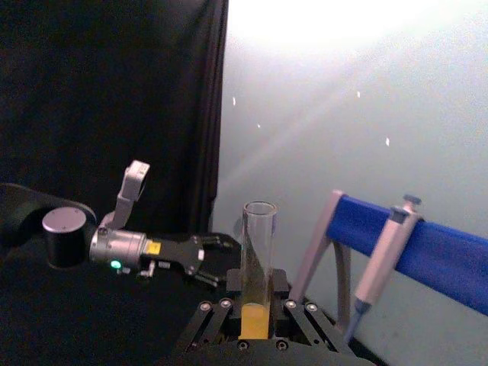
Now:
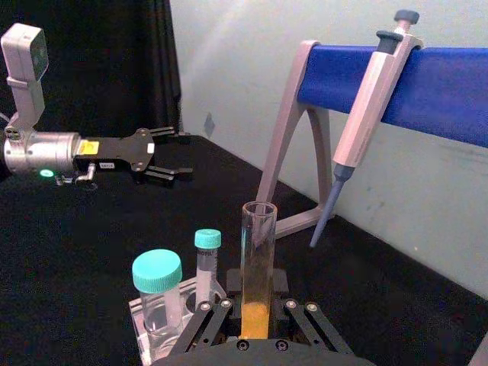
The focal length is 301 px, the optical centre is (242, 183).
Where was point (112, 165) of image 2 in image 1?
[168, 265]
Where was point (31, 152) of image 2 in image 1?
[110, 247]
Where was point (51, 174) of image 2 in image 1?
[119, 266]
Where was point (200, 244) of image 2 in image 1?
hidden
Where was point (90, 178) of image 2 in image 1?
[150, 274]
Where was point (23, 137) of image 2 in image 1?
[108, 234]
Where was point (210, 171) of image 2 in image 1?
hidden
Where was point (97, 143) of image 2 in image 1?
[159, 245]
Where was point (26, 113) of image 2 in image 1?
[117, 218]
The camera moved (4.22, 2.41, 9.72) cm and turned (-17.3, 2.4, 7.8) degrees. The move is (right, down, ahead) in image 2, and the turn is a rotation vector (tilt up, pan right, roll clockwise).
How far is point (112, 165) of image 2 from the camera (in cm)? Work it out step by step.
Match in image 1: (168, 265)
Lens distortion: small
Corrected for the turn = (168, 265) rotated by (17.3, -2.4, -7.8) degrees = (163, 183)
Disparity in x = 163 − 112 = 51 px
Pixels from centre = 163 − 242 = -79 px
Depth = (focal length × move right − pixels from centre × move ahead) ÷ disparity = (301 × 4.22 − (-79) × 9.72) ÷ 51 = (1270.22 − (-767.88)) ÷ 51 = 2038.1 ÷ 51 = 40.0 cm
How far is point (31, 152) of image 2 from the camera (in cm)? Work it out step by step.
Match in image 1: (110, 247)
Lens distortion: small
Corrected for the turn = (110, 247) rotated by (17.3, -2.4, -7.8) degrees = (102, 174)
Disparity in x = 102 − 31 = 71 px
Pixels from centre = 102 − 242 = -140 px
Depth = (focal length × move right − pixels from centre × move ahead) ÷ disparity = (301 × 4.22 − (-140) × 9.72) ÷ 71 = (1270.22 − (-1360.8)) ÷ 71 = 2631.02 ÷ 71 = 37.1 cm
